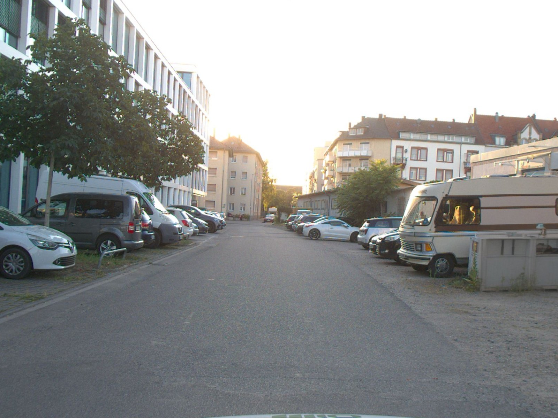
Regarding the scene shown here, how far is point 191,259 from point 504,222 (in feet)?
30.5

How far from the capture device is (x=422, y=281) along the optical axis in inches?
543

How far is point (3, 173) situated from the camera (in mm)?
23989

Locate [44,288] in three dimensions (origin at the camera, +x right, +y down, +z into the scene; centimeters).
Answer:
(-428, 140, 1037)

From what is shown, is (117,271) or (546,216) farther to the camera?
(546,216)

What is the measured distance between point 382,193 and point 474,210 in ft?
62.5

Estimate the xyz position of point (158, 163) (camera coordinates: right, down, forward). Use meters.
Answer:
(-4.84, -1.73, 22.69)

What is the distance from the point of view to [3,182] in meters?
23.9

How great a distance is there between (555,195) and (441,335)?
9.30 m

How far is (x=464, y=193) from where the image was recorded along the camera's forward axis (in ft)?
48.5

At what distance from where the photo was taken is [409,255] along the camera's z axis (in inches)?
591

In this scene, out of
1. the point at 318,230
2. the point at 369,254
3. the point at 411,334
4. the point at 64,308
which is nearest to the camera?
the point at 411,334

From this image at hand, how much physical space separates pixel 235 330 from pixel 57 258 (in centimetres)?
553

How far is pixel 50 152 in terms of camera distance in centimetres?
1503

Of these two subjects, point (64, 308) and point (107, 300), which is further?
point (107, 300)

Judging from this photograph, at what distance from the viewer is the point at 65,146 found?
12753 mm

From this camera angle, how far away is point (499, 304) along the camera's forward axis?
1062 centimetres

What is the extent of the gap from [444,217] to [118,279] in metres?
8.29

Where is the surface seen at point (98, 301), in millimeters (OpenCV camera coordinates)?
(-3042, 1484, 9544)

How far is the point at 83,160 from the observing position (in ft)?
42.8

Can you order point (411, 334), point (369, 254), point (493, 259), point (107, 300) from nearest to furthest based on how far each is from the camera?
1. point (411, 334)
2. point (107, 300)
3. point (493, 259)
4. point (369, 254)

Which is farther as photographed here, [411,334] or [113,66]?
[113,66]

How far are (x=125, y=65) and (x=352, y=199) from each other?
86.1ft
